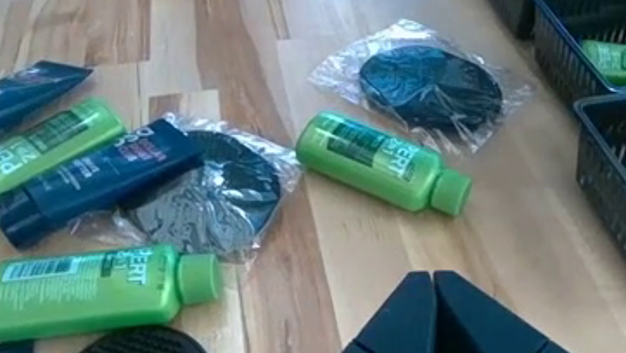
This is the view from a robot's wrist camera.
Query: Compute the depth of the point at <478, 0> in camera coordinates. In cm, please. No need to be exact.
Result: It's 45 centimeters away.
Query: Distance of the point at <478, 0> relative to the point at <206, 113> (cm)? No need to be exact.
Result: Straight line: 24 centimeters.
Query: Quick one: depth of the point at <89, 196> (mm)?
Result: It's about 298 millimeters away.
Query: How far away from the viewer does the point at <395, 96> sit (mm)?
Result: 366 millimeters, roughly.
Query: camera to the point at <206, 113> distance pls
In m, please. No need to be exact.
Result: It's roughly 0.37 meters from the lens.
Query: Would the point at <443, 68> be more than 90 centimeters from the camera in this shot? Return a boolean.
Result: false
